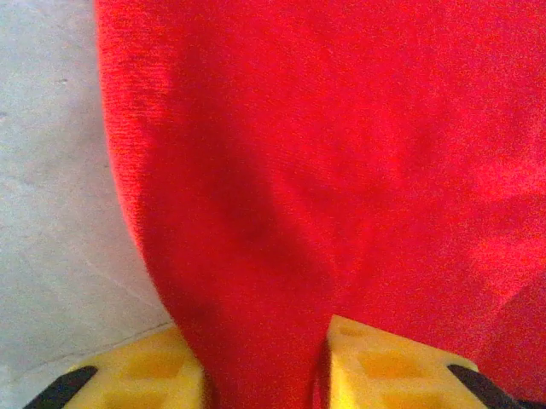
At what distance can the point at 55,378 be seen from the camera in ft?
0.262

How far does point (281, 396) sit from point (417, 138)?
0.085 m

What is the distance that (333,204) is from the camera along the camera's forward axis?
9.3 centimetres

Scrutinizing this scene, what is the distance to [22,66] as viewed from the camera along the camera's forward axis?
6.8 centimetres

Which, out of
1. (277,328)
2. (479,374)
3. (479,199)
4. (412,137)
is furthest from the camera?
(479,199)

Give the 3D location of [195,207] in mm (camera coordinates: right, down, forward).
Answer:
(-17, 0, 77)

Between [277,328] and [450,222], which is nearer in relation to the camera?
[277,328]

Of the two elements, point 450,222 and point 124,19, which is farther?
point 450,222

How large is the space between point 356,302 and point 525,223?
0.294 ft

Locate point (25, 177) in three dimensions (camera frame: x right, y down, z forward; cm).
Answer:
(-5.2, -0.6, 7.1)

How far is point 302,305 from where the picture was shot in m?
0.084

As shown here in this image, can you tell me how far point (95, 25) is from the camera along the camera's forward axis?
2.85 inches

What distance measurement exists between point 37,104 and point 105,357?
0.178 feet

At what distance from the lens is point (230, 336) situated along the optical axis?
3.08 inches

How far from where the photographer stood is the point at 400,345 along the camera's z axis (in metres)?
0.071

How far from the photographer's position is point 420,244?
116mm

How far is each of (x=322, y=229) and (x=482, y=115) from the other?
76 mm
